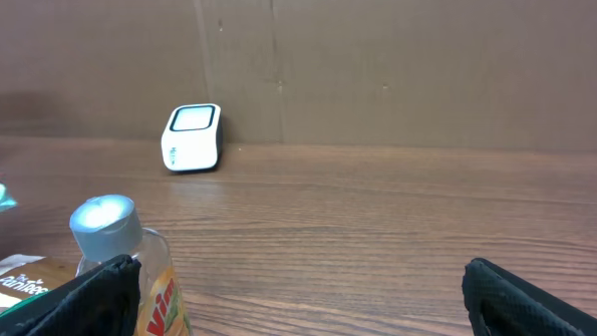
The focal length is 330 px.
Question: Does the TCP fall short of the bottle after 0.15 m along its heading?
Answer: no

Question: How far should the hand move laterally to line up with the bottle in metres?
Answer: left by 0.103

